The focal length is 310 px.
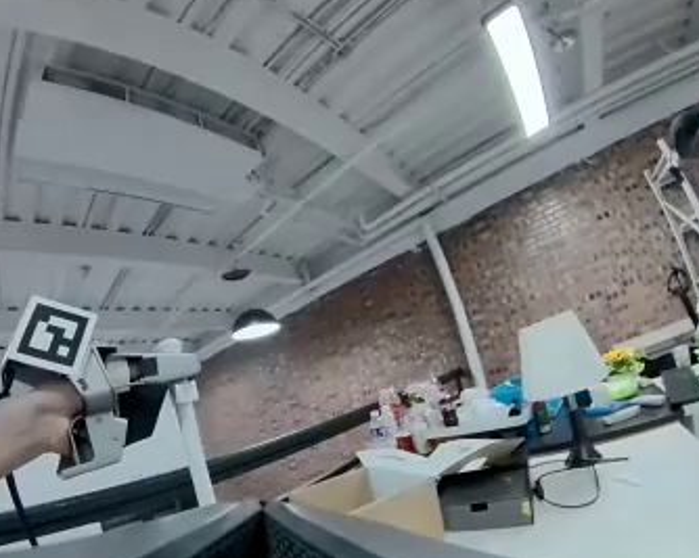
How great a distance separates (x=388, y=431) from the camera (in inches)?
49.78

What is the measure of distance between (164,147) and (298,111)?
851mm

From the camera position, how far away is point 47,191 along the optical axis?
171.7cm

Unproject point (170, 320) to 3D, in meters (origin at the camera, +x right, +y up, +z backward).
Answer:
(-2.760, -0.584, -4.363)

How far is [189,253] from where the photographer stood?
10.051 ft

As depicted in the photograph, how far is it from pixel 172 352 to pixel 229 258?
3.411m

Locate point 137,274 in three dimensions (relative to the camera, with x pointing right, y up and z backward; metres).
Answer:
(-2.527, 0.141, -3.287)

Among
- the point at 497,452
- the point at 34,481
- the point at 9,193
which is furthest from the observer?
the point at 34,481

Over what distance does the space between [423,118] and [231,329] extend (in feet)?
14.646

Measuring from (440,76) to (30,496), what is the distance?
7348 millimetres

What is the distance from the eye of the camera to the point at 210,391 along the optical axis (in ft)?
18.299

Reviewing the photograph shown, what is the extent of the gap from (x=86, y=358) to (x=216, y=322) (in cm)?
547.8

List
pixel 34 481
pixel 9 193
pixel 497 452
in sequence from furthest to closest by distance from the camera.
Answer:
pixel 34 481
pixel 9 193
pixel 497 452

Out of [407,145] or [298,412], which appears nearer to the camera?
[407,145]

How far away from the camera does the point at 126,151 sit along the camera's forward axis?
1535 mm

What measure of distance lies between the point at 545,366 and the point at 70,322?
0.882 m

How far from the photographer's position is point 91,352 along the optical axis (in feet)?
0.700

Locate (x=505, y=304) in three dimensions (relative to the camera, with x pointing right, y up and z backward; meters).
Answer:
(1.555, -0.206, -3.151)

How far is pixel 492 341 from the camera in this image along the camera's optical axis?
316.0cm

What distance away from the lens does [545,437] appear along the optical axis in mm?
991

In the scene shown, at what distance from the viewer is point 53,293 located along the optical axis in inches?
109.52

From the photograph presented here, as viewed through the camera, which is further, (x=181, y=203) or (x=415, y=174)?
(x=415, y=174)

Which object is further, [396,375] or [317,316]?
[317,316]
